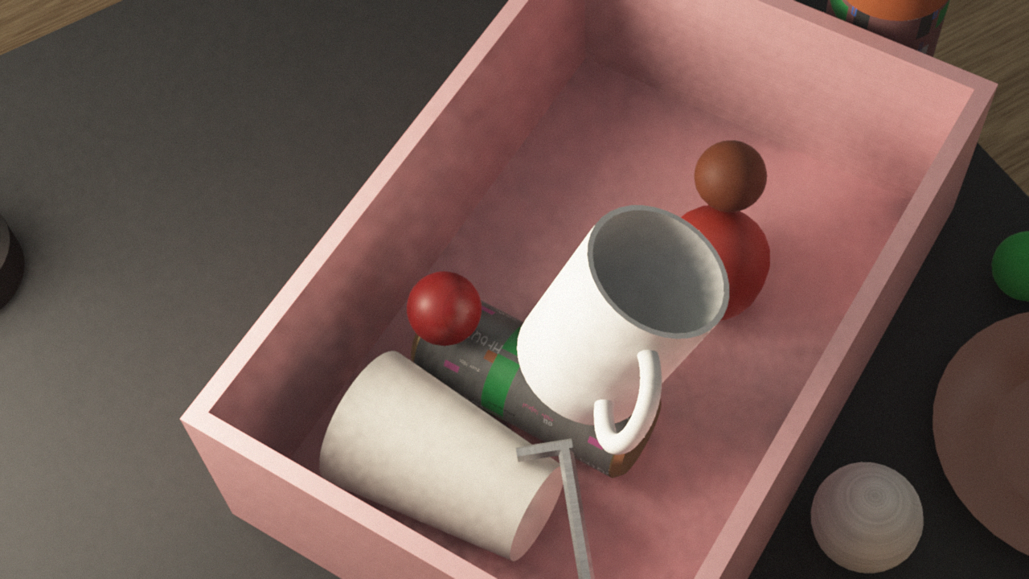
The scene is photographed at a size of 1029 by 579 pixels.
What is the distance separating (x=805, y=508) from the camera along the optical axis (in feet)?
2.662

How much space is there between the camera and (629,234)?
75.1 cm

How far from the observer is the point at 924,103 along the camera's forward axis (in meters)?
0.830

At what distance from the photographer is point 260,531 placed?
82.0 centimetres

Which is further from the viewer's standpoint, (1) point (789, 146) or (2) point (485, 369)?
(1) point (789, 146)

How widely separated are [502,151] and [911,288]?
25.7 centimetres

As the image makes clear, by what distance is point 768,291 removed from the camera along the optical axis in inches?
34.57

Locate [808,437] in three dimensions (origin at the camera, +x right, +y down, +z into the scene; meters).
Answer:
(0.146, 0.074, 0.744)

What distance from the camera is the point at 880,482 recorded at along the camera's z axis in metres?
0.757

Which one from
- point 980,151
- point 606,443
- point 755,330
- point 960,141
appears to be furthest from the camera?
point 980,151

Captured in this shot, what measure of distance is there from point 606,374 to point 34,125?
45.6cm

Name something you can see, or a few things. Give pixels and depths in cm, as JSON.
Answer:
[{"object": "cup", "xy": [437, 459], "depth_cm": 75.7}]

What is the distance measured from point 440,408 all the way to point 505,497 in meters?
0.059

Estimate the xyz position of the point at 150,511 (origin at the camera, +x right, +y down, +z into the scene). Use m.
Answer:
(-0.201, 0.123, 0.830)

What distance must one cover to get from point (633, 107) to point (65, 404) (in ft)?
1.282

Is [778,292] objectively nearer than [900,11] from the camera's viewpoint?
No

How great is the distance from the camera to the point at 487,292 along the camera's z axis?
887 mm

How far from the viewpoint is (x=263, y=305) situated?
2.933ft
